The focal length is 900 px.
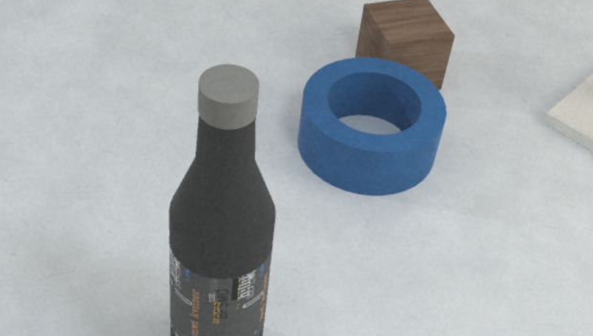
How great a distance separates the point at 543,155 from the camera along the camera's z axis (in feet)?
2.523

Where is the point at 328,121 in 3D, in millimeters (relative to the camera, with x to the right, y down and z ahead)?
(25, -36, 703)

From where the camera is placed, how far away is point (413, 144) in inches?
27.27

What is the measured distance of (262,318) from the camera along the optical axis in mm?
558

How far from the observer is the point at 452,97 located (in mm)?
813

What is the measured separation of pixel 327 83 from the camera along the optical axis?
73.6cm

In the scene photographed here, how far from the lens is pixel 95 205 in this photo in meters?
0.684

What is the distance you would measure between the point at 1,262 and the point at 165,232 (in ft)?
0.389

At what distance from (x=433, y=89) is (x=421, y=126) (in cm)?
4.9

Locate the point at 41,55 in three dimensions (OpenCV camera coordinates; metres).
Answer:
(-0.230, -0.102, 0.804)

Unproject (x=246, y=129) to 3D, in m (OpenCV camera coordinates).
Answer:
(-0.025, -0.019, 0.449)

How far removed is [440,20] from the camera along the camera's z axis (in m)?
0.791

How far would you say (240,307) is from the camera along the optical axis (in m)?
0.525

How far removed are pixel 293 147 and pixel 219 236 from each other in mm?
275

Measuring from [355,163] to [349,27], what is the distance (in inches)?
8.80

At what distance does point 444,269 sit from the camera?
2.202ft

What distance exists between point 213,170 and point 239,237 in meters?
0.043
